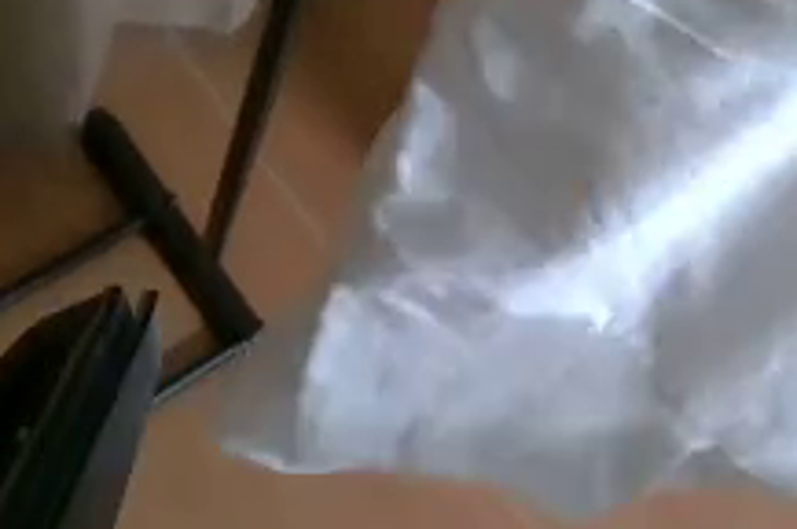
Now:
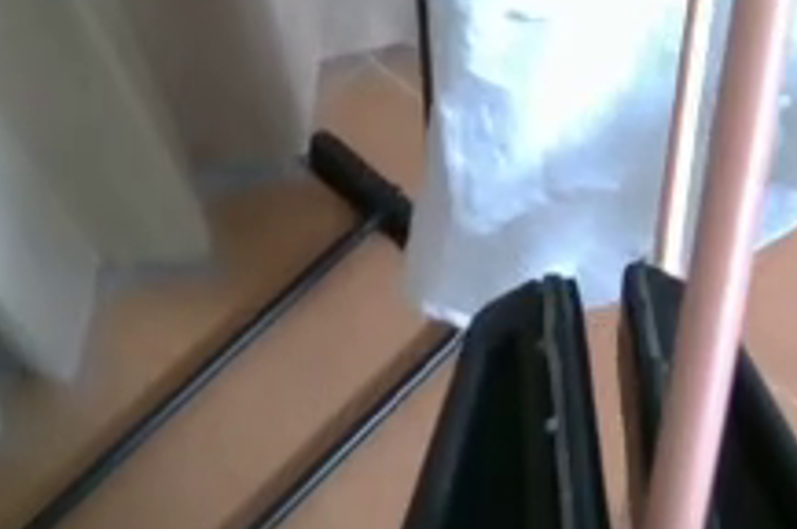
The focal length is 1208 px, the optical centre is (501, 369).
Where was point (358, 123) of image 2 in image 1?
[145, 110]
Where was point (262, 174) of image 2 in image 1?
[24, 140]
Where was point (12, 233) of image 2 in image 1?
out of view
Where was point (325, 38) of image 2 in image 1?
[126, 10]
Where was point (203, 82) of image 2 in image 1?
out of view
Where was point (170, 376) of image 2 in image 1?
out of view
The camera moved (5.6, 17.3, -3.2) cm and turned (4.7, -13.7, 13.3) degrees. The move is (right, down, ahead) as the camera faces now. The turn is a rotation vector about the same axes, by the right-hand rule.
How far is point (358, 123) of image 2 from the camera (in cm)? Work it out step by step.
Same point in image 1: (145, 110)
Lens distortion: small
Without the rotation = (145, 110) rotated by (-4.7, 13.7, -13.3) degrees = (408, 272)
Parallax in y = 272 - 123 = 149 px
Pixels from centre = 272 - 369 = -97 px
Depth = (focal length * move down - pixels from centre * move ahead) / parallax = (1208 * 17.3 - (-97) * (-3.2)) / 149 = (20898.4 - 310.4) / 149 = 20588 / 149 = 138.2 cm
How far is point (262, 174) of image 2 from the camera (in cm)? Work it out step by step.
Same point in image 1: (24, 140)
Lens distortion: small
Without the rotation = (24, 140) rotated by (-4.7, 13.7, -13.3) degrees = (310, 327)
Parallax in y = 327 - 174 = 153 px
Pixels from centre = 327 - 369 = -42 px
Depth = (focal length * move down - pixels from centre * move ahead) / parallax = (1208 * 17.3 - (-42) * (-3.2)) / 153 = (20898.4 - 134.4) / 153 = 20764 / 153 = 135.7 cm
